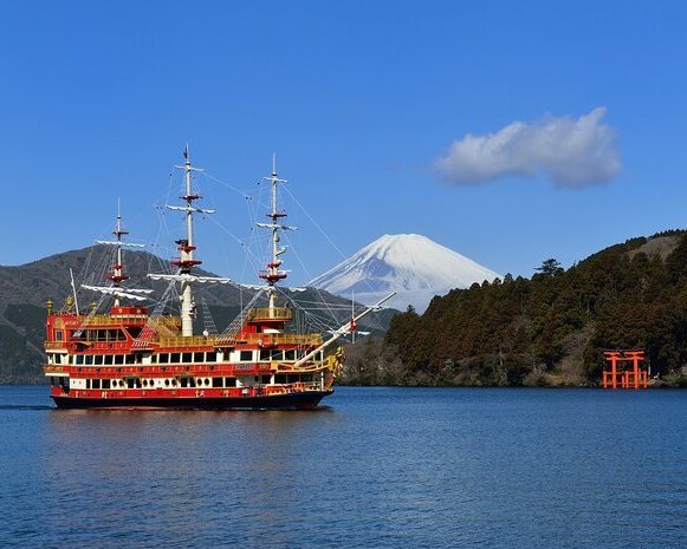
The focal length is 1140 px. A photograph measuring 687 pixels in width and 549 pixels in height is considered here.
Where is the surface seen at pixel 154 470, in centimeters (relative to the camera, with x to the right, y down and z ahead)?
(-1046, 1086, 6302)

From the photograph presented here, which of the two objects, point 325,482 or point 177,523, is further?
point 325,482

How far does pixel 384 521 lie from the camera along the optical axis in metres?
46.8

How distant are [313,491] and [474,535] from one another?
12.4 meters

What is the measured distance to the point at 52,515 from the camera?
48138 mm

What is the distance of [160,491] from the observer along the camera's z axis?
54.8m

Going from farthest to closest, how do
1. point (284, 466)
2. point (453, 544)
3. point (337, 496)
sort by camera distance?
point (284, 466), point (337, 496), point (453, 544)

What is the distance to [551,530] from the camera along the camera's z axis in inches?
1753

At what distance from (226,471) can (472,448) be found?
20050 millimetres

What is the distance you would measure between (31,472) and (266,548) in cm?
2564

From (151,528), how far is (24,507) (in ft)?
26.4

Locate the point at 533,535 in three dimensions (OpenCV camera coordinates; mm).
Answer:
(7286, 10005, 43677)

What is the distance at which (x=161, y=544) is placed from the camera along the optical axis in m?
42.3

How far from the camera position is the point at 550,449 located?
240ft

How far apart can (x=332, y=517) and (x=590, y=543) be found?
1096 cm

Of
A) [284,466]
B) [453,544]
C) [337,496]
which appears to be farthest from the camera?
[284,466]

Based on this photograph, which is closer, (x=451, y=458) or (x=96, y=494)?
(x=96, y=494)

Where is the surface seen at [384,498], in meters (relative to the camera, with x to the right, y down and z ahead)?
(1.90, 10.34, 52.47)

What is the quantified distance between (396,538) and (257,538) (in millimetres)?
5296

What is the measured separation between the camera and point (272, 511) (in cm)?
4895

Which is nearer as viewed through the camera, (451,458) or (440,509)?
(440,509)

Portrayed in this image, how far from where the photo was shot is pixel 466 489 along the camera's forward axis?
55.4 metres

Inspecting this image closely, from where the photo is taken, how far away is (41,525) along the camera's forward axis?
150 ft
